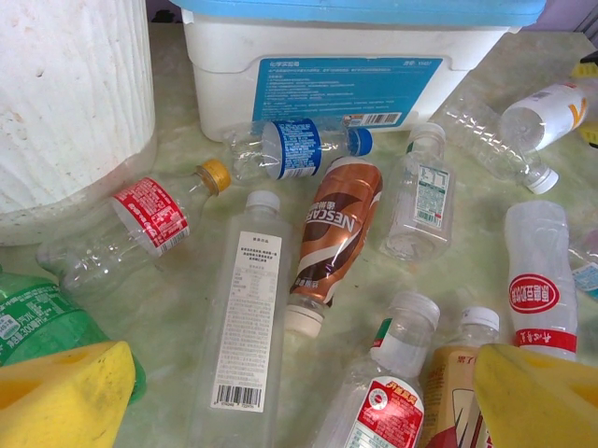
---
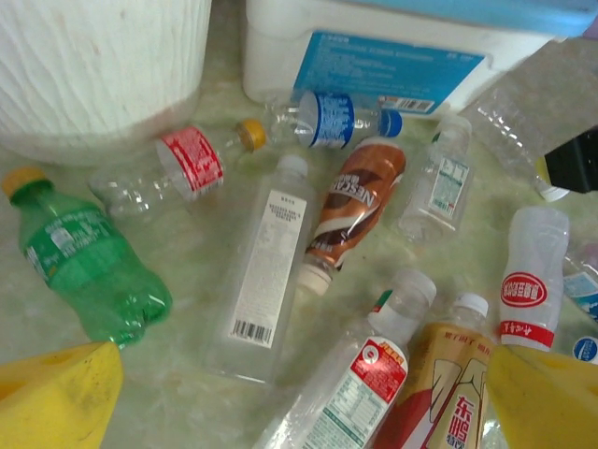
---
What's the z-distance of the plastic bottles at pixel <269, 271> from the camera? 0.286 m.
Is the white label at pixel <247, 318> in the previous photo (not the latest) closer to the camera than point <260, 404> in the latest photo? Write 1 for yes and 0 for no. 1
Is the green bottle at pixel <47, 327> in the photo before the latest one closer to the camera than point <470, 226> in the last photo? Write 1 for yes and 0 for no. 1
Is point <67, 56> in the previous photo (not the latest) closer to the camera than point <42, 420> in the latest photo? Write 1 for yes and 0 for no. 0
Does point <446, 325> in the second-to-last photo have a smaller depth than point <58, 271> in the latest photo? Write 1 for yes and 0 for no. 0
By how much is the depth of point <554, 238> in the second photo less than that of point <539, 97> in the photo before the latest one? 0.073 m.
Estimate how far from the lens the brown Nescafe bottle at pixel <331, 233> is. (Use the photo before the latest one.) 0.309 m.
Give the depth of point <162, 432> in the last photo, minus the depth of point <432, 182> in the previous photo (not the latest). -0.071 m.
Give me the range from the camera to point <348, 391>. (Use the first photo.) 0.253 m.
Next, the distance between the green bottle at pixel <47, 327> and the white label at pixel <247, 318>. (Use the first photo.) 0.125 m.
